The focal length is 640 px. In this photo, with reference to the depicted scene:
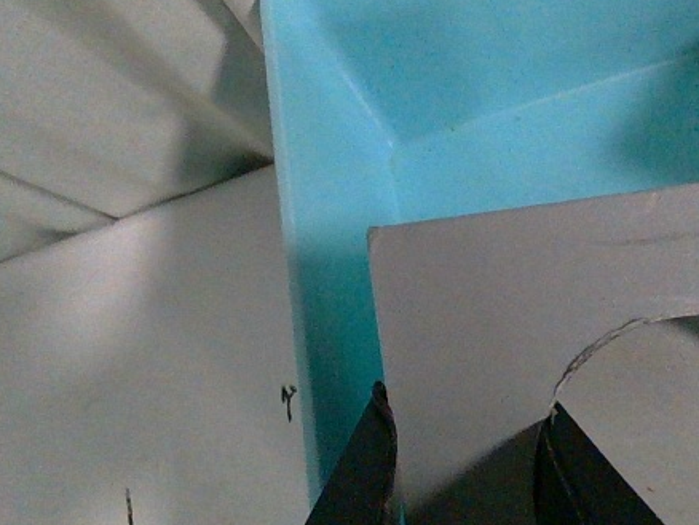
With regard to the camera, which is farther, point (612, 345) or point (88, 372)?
point (88, 372)

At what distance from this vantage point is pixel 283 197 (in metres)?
0.16

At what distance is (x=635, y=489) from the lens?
0.10m

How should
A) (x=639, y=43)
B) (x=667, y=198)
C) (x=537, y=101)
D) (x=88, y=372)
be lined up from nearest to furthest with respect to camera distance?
(x=667, y=198) < (x=639, y=43) < (x=537, y=101) < (x=88, y=372)

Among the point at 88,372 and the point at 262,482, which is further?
the point at 88,372

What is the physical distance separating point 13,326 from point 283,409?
15.8cm

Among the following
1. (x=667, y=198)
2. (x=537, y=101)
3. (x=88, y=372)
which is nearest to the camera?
(x=667, y=198)

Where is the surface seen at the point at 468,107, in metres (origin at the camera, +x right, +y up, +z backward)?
(0.050, 0.065, -0.266)

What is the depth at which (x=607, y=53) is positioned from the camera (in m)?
0.25

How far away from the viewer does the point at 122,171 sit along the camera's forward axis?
285 mm

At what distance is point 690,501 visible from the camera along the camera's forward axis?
10.2cm

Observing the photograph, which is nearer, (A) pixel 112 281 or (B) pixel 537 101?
(B) pixel 537 101

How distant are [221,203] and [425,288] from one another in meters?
0.23

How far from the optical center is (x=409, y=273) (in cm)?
9.8

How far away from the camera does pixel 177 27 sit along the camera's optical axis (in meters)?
0.21

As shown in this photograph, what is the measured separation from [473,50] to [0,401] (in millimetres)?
269

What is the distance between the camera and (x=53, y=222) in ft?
1.07

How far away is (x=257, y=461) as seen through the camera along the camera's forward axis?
10.15 inches

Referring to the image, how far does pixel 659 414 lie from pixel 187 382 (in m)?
0.22

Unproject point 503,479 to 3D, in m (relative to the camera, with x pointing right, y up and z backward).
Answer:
(0.022, -0.031, -0.090)

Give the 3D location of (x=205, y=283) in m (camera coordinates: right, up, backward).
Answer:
(-0.066, -0.010, -0.297)

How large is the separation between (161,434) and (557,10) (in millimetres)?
232

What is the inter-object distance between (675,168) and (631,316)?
0.582 ft
